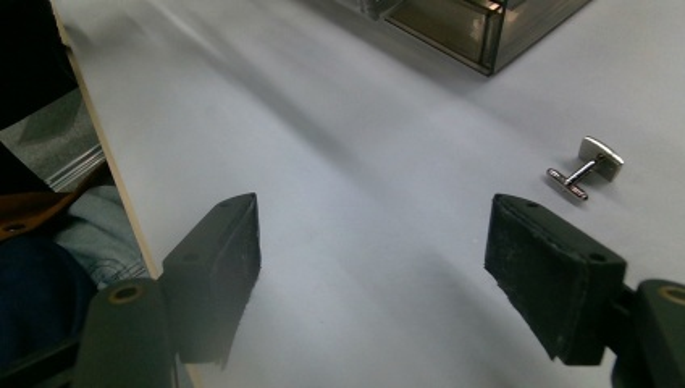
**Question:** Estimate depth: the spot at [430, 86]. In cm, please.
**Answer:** Around 18 centimetres

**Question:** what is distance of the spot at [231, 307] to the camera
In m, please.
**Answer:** Around 0.08 metres

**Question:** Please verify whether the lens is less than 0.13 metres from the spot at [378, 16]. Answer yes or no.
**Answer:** No

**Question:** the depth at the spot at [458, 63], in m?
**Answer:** Around 0.19 metres

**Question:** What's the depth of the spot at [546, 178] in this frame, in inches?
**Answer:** Around 6 inches

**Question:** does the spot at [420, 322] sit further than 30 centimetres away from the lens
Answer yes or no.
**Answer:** No

